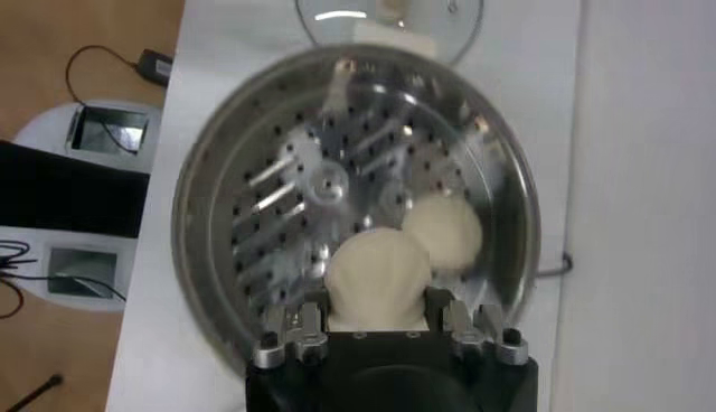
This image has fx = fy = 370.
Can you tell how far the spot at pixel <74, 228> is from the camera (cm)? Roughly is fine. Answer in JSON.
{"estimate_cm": 84}
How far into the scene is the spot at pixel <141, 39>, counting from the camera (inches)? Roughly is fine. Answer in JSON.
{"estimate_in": 49}
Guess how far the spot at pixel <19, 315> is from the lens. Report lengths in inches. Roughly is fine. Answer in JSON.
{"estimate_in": 44}
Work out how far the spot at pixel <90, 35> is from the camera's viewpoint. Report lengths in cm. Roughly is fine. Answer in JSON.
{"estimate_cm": 123}
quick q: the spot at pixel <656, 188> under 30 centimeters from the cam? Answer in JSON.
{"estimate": false}
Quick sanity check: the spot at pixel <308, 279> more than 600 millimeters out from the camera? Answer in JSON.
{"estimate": false}
